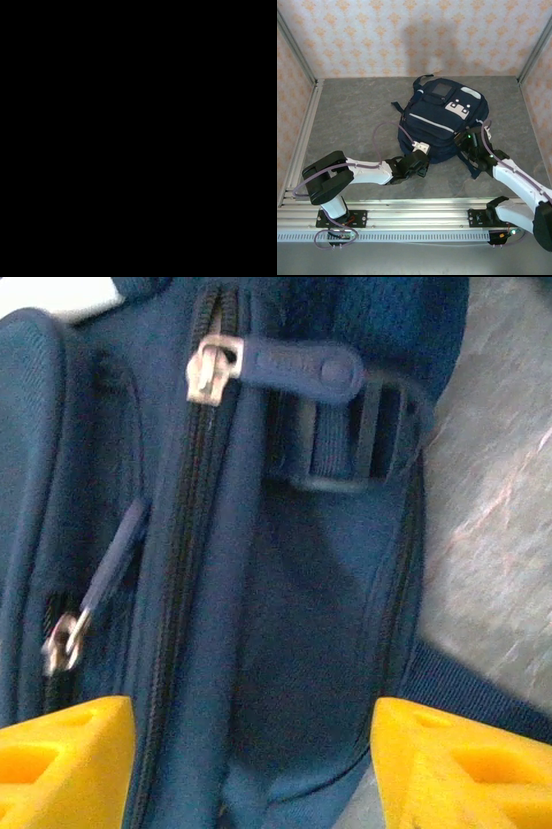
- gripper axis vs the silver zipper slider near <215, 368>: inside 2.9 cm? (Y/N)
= N
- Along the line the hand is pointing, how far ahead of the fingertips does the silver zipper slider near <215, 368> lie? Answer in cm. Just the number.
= 4.5
